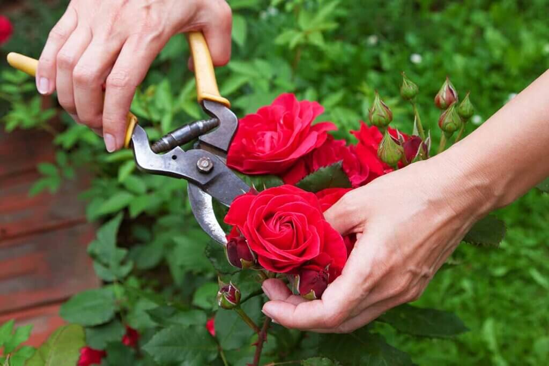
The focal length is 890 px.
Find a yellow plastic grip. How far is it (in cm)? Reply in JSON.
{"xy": [31, 71], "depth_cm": 69.6}
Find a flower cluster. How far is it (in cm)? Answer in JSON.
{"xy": [297, 158], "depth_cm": 61.6}
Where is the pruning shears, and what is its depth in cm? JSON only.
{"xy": [195, 158], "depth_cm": 65.0}
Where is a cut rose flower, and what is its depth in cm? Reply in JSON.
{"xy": [288, 231], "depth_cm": 54.9}
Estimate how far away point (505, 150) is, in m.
0.57
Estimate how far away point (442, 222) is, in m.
0.57
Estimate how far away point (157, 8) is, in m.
0.68
